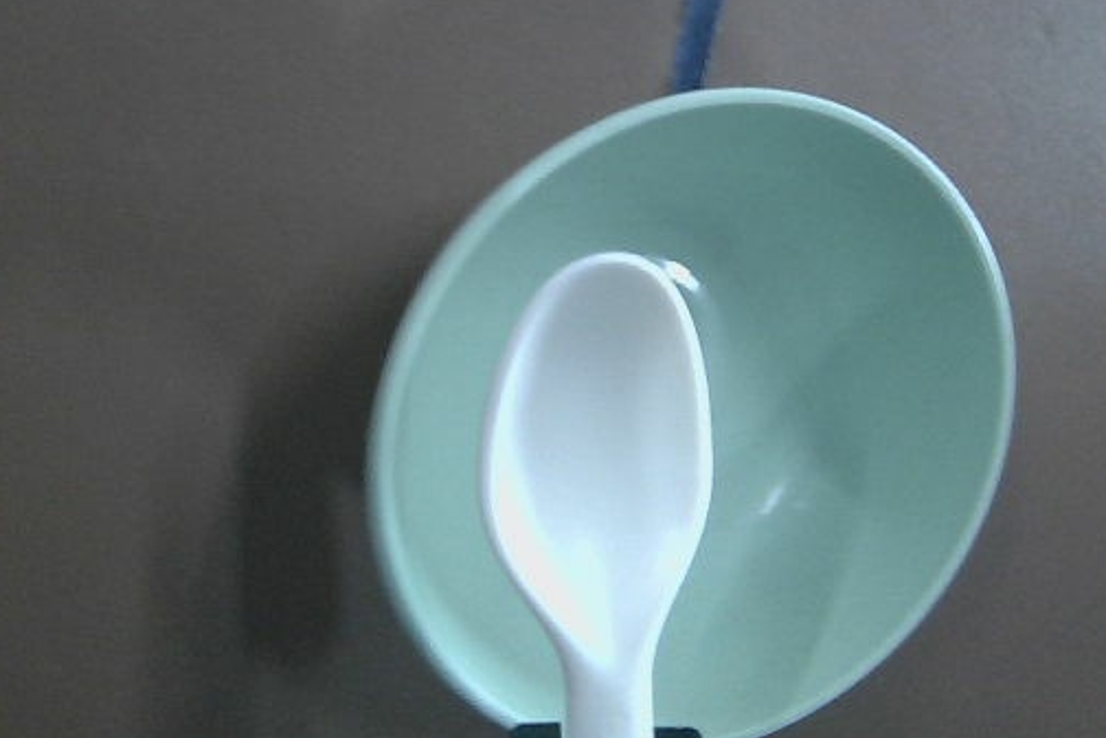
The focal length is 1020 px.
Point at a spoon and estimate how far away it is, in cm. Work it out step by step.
Pixel: (595, 453)
Edges: (486, 507), (707, 507)
Size in the image = 707 - 486 = 221 px
Real size ≈ 3.1 cm
Depth = focal length × real size / size in the image = 1020 × 3.1 / 221 = 14.3 cm
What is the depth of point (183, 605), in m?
0.23
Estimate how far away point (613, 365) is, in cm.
15.1
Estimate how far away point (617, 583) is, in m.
0.14
